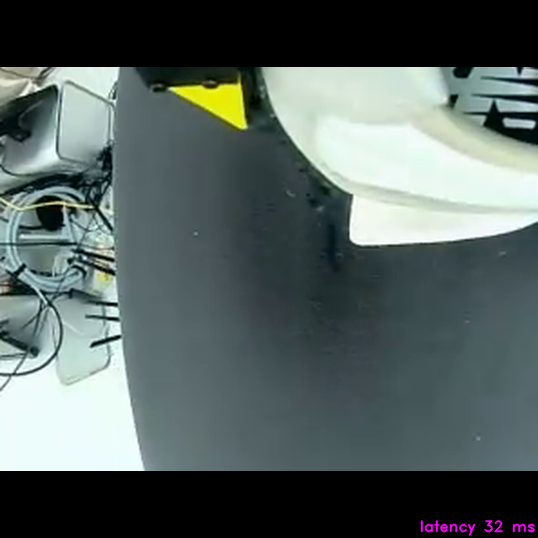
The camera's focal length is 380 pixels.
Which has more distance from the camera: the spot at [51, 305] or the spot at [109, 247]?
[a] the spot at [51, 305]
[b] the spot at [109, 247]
b
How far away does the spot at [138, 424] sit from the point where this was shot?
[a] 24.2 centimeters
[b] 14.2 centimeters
a
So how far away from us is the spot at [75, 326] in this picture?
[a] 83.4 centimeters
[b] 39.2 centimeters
a
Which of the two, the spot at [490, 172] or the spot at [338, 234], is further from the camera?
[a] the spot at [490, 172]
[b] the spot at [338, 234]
b
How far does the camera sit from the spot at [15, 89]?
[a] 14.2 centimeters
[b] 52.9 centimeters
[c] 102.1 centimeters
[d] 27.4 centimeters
c
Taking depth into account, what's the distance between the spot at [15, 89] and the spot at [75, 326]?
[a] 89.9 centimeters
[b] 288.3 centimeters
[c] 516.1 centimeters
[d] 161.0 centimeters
a
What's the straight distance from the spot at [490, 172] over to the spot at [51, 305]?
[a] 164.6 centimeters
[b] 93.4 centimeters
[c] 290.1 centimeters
b
